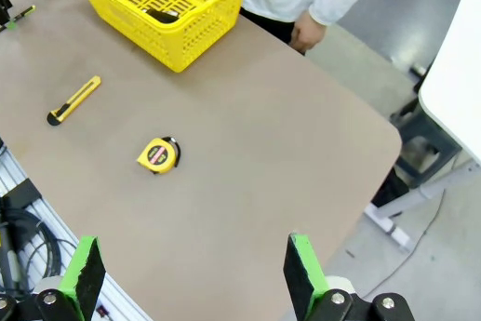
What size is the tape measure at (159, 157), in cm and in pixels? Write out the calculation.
True size ≈ 7.4 cm
Opposite edges: (151, 170), (173, 138)
Size in pixels = √((173 − 151)² + (170 − 138)²) = 39 px
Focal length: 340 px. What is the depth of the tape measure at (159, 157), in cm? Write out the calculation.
Distance from the camera = focal length × true size ÷ size in pixels = 340 × 7.4 ÷ 39 = 64.5 cm
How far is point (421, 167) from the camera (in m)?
1.49
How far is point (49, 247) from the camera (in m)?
0.71
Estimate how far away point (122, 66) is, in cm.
72.1
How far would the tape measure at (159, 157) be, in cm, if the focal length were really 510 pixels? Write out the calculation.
Distance from the camera = focal length × true size ÷ size in pixels = 510 × 7.4 ÷ 39 = 96.8 cm
